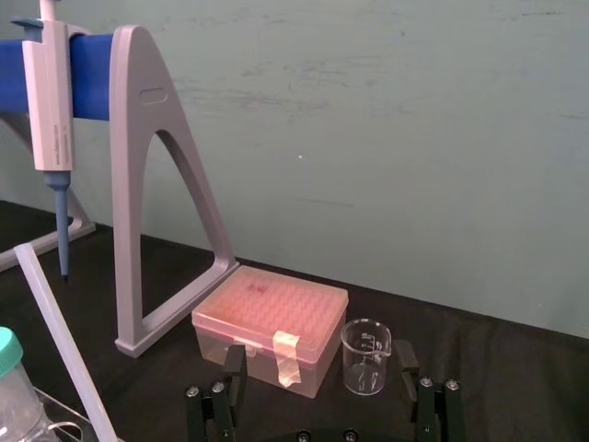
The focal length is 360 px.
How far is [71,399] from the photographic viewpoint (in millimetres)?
295

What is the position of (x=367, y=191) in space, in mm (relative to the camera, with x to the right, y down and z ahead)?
(126, -65, 660)

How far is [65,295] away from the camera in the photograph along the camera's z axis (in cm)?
42.1

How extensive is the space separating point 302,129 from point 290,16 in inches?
7.23

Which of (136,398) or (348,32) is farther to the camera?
(348,32)

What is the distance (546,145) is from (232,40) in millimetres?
537

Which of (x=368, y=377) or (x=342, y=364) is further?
(x=342, y=364)

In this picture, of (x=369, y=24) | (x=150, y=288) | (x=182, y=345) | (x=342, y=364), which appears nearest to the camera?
(x=342, y=364)

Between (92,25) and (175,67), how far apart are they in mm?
224

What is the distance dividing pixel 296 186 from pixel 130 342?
458 mm

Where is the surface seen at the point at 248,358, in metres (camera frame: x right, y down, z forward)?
(-0.041, 0.109, 0.299)

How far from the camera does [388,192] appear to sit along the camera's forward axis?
0.643m

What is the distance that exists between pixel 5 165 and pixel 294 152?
3.455 feet

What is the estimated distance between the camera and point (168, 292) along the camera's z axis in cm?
42.3

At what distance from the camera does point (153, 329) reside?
34.7 centimetres

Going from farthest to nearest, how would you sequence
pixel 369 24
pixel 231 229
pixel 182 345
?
pixel 231 229 > pixel 369 24 > pixel 182 345

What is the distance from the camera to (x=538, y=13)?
457 mm

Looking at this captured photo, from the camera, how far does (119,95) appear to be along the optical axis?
0.276 meters

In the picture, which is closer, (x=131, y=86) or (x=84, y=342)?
(x=131, y=86)

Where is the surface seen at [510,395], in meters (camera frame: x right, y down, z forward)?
(0.169, 0.134, 0.286)

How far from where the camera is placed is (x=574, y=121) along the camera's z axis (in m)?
0.485

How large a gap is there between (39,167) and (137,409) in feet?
0.713

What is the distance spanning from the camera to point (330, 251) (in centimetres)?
75.3
